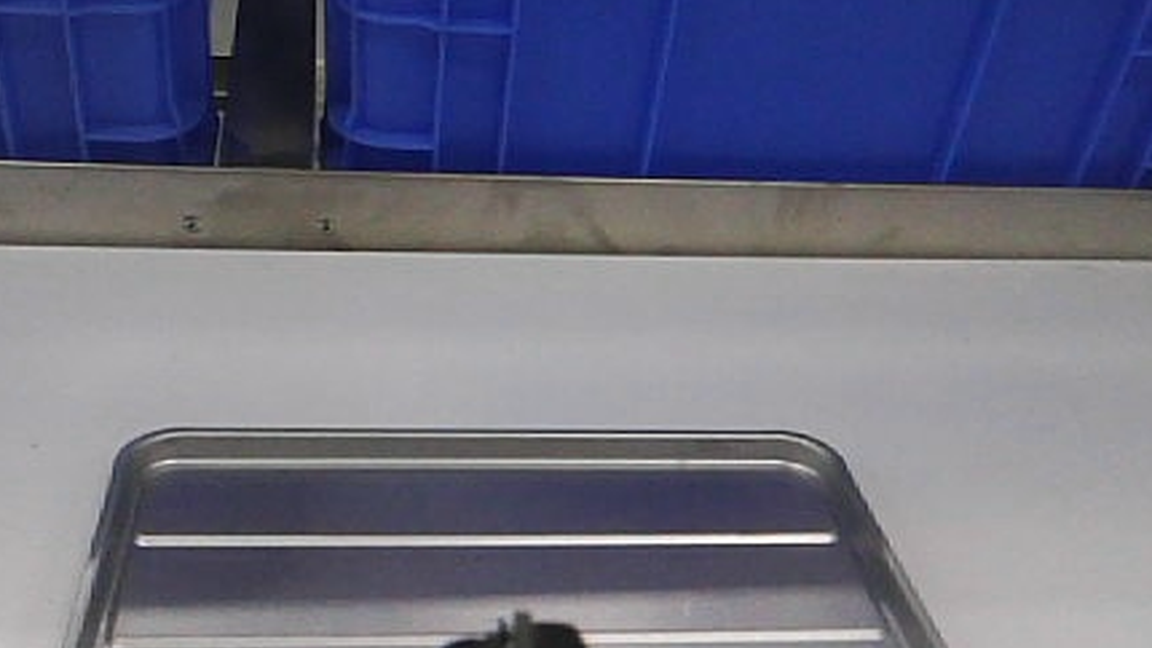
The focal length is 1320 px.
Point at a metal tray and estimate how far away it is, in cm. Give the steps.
Position in the image: (279, 577)
Endpoints: (79, 610), (922, 610)
Size in the image = 922 - 79 = 843 px
Physical size: about 24.2 cm
Depth = focal length * physical size / size in the image = 1320 * 24.2 / 843 = 37.9 cm
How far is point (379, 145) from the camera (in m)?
0.57
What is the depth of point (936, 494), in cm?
45.4
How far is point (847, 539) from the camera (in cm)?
42.3
